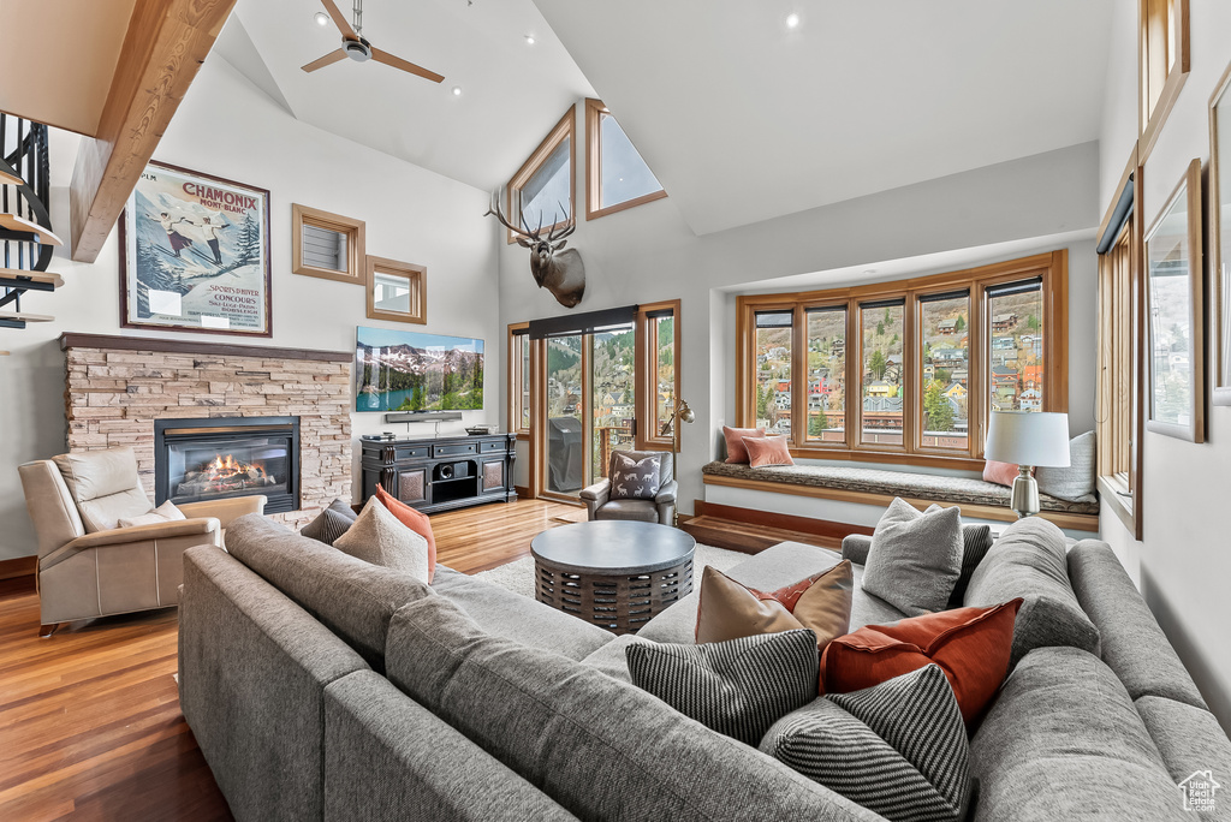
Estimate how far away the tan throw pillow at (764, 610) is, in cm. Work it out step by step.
Opposite edges: (699, 597), (851, 606)
Actual size ≈ 34.9 cm
Apparent size = sqrt((851 - 699)^2 + (606 - 597)^2) = 152 px
Focal length ≈ 520 px
Depth = focal length * actual size / apparent size = 520 * 34.9 / 152 = 119.4 cm
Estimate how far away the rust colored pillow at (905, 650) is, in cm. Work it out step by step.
Opposite edges: (820, 659), (1010, 659)
Actual size ≈ 35.3 cm
Apparent size = 1010 - 820 = 190 px
Depth = focal length * actual size / apparent size = 520 * 35.3 / 190 = 96.6 cm
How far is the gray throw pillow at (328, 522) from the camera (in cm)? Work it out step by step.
Opposite edges: (307, 536), (346, 503)
Actual size ≈ 21.2 cm
Apparent size = sqrt((346 - 307)^2 + (536 - 503)^2) = 51 px
Depth = focal length * actual size / apparent size = 520 * 21.2 / 51 = 216.2 cm
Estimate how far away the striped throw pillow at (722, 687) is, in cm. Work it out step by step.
Opposite edges: (632, 682), (818, 669)
Actual size ≈ 33.1 cm
Apparent size = sqrt((818 - 632)^2 + (682 - 669)^2) = 186 px
Depth = focal length * actual size / apparent size = 520 * 33.1 / 186 = 92.5 cm
